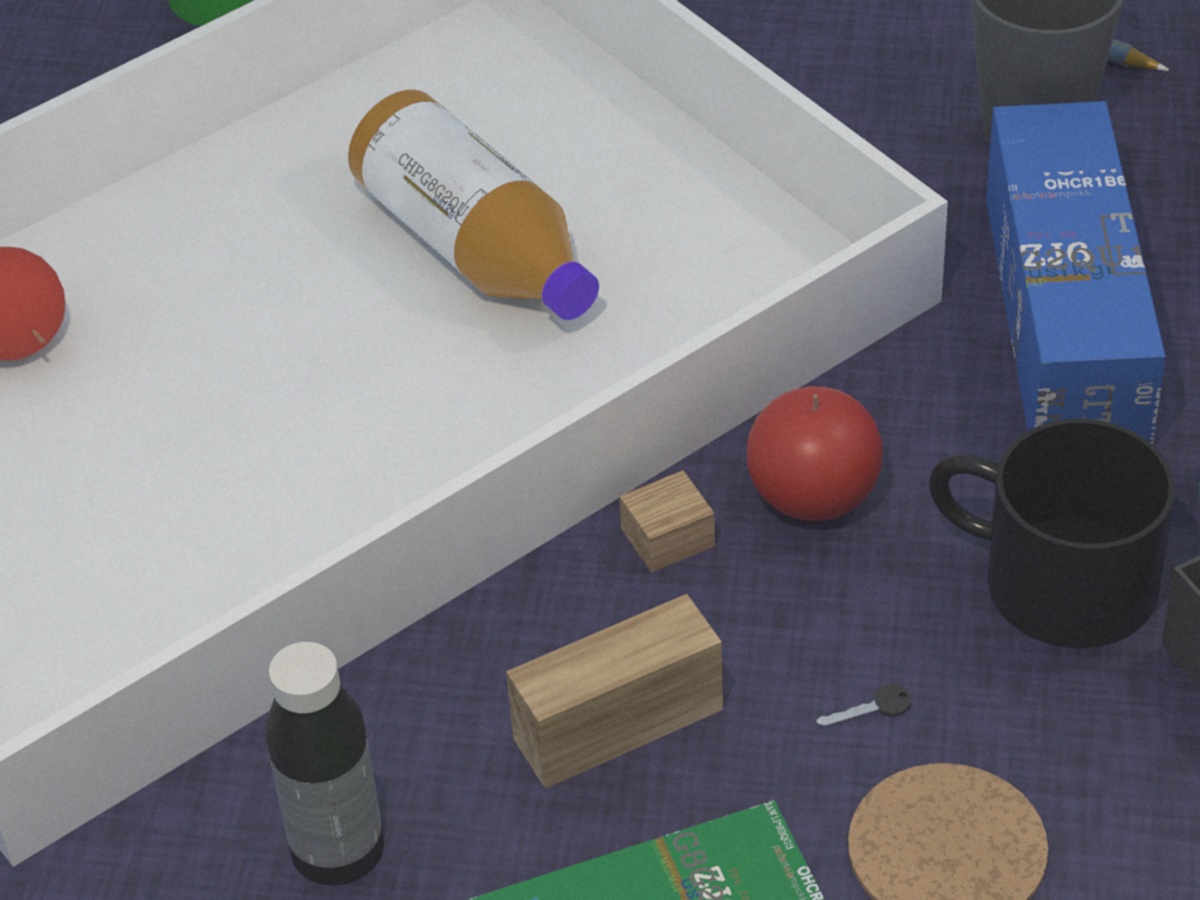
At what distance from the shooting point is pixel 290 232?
1.634 meters

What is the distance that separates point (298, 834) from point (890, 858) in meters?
0.277

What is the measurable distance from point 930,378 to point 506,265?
24.1 centimetres

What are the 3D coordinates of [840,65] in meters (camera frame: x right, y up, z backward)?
(0.148, 0.237, -1.721)

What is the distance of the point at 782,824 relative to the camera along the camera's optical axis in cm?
131.1

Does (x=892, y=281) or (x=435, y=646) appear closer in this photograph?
(x=435, y=646)

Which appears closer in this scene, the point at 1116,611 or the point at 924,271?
the point at 1116,611

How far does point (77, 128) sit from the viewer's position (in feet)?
5.342

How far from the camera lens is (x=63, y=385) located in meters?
1.556

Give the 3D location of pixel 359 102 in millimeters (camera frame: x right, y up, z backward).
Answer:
(-147, 213, -1713)

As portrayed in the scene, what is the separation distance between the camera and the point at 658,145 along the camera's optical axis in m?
1.673

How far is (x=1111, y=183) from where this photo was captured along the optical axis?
1530mm

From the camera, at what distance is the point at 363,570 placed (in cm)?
137.9

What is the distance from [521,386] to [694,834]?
327 millimetres

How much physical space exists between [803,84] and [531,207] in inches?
9.73

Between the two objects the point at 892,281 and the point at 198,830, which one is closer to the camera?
the point at 198,830

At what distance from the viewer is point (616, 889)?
4.232ft

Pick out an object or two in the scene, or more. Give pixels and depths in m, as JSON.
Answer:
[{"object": "key", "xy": [881, 704], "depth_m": 1.378}, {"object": "bottle", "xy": [322, 768], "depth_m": 1.256}]
